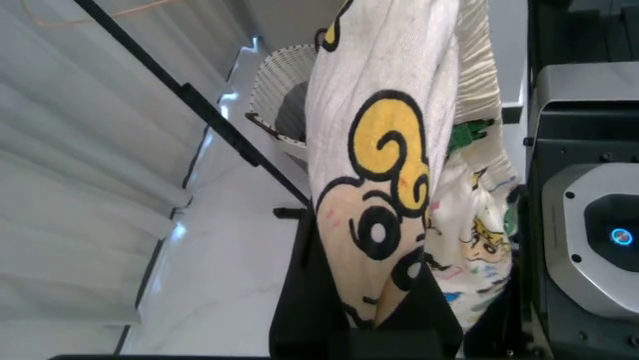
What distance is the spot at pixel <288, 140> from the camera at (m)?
0.893
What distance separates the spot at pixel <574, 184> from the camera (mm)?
305
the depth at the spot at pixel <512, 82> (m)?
0.983
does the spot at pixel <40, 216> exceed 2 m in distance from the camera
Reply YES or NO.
NO
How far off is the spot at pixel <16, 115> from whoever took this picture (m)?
1.004
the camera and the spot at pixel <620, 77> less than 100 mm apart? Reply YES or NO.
NO
